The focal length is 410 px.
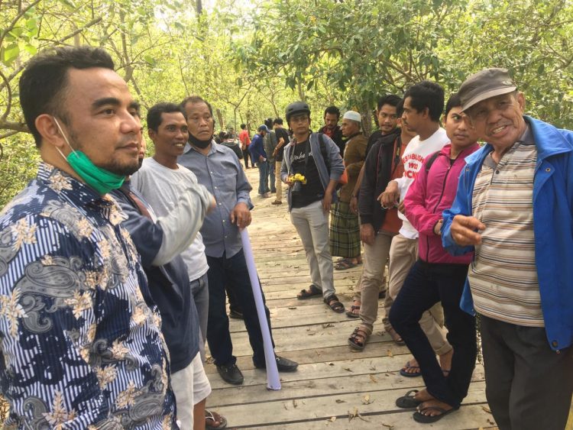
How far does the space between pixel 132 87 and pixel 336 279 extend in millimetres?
10882

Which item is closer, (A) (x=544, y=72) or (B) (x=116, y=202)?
(B) (x=116, y=202)

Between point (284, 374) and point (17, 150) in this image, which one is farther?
point (17, 150)

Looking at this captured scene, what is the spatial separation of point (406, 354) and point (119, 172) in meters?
3.11

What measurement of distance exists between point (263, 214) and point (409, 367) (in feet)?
24.4

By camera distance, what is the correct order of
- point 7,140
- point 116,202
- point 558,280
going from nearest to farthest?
1. point 116,202
2. point 558,280
3. point 7,140

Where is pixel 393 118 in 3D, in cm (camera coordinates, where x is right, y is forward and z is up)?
(101, 392, 91)

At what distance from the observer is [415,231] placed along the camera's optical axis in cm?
318

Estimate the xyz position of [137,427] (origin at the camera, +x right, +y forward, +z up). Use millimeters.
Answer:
(-425, 1178, -605)

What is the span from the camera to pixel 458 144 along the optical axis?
2.60m

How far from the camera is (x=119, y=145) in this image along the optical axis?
1252 mm

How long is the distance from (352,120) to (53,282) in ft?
15.7

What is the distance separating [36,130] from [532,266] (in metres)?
2.00

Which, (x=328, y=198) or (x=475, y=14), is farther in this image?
(x=475, y=14)

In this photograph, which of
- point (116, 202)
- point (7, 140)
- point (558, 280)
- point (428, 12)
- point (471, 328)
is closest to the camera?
point (116, 202)

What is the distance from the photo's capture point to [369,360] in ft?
11.7

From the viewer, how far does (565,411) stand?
1890 mm

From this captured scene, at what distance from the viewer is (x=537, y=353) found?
1854 millimetres

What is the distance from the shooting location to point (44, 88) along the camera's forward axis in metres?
1.18

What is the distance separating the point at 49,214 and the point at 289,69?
4420 millimetres

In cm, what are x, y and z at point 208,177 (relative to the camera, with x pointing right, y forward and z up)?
(-61, 324, 29)

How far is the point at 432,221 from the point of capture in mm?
2570

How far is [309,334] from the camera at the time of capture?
4.12m
